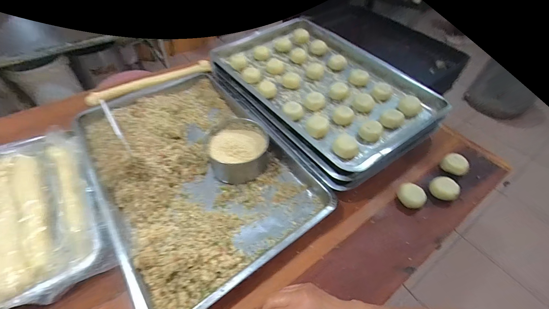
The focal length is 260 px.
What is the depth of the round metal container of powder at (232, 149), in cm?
60.6
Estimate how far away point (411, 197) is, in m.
0.55
